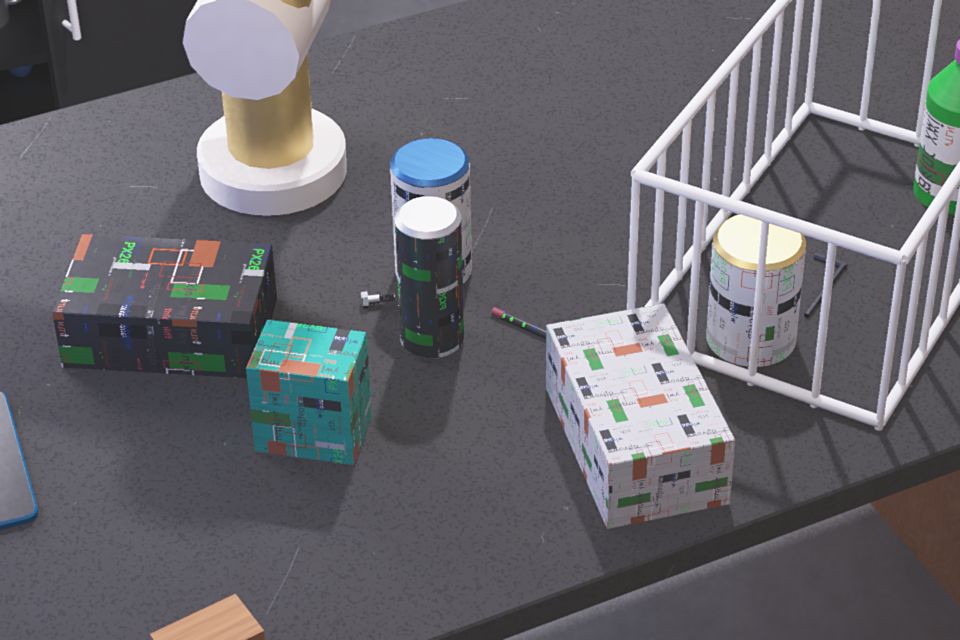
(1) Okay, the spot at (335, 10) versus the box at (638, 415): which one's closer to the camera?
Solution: box at (638, 415)
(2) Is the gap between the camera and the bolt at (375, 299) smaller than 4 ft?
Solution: No
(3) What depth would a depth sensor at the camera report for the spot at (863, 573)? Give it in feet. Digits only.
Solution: 8.8
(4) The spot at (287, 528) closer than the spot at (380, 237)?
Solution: Yes
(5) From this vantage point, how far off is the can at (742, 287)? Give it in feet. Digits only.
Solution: 5.8
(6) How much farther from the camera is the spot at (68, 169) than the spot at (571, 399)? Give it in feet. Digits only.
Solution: 1.1
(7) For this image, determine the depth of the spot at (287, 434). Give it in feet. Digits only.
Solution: 5.7
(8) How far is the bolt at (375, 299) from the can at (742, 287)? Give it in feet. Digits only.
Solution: 1.0
